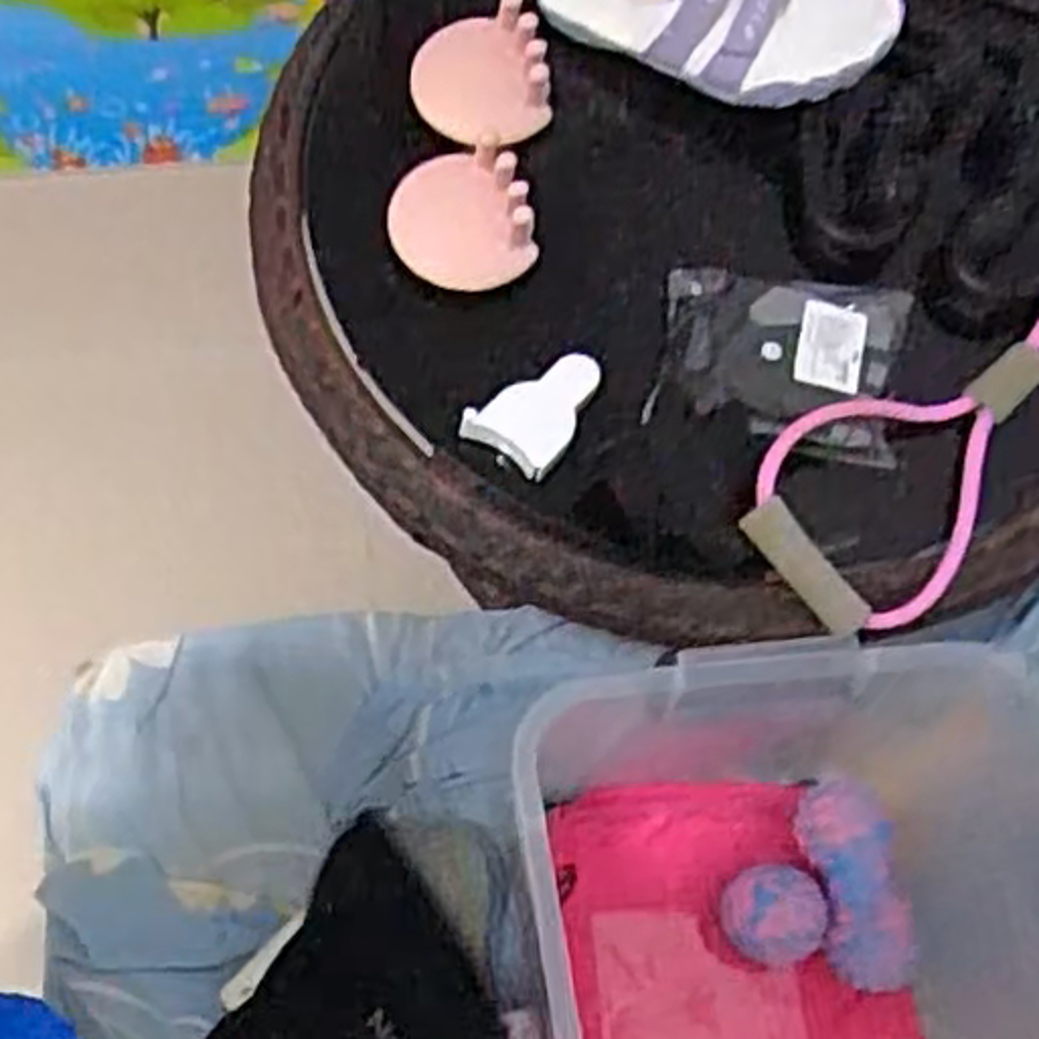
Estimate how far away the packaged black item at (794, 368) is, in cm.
82.0
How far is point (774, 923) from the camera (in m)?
0.875
